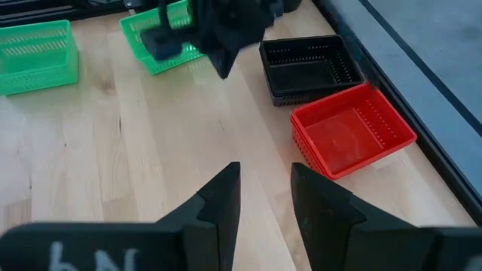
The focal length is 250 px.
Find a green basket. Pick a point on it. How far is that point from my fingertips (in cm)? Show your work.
Where the fingertips would meet: at (263, 177), depth ≈ 10.9 cm
Green basket: at (39, 52), depth ≈ 46.5 cm
Forward = object depth - fingertip depth = 46.5 - 10.9 = 35.6 cm
Right of the fingertips ≈ -39.4 cm
Down from the fingertips ≈ -17.7 cm
Total distance = √(forward² + right² + down²) = √(35.6² + (-39.4)² + (-17.7)²) = 56.0 cm
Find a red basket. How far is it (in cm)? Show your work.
Pixel: (350, 128)
Edges: (301, 151), (393, 108)
Size in the image = √((393 - 301)² + (151 - 108)²) = 102 px
True size ≈ 16.1 cm
Depth = focal length · true size / size in the image = 250 · 16.1 / 102 = 39.5 cm
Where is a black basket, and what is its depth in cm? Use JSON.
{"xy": [312, 70], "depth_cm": 48.4}
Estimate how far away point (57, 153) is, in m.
0.389
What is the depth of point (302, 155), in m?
0.403
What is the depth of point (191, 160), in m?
0.394
